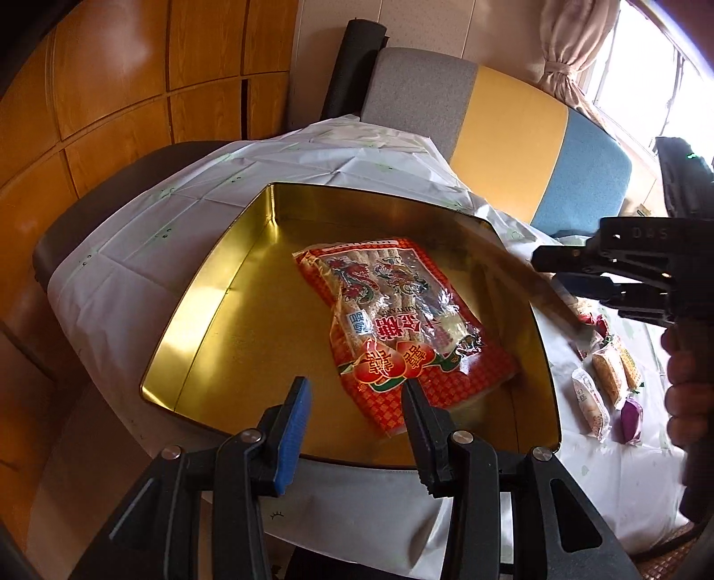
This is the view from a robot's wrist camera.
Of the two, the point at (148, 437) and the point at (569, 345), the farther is the point at (569, 345).
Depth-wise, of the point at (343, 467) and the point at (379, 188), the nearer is the point at (343, 467).
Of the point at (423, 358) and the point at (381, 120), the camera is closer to the point at (423, 358).
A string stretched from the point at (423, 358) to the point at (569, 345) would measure 0.219m.
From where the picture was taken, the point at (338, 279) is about 0.239m away.
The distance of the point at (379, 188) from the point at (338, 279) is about 0.248m.
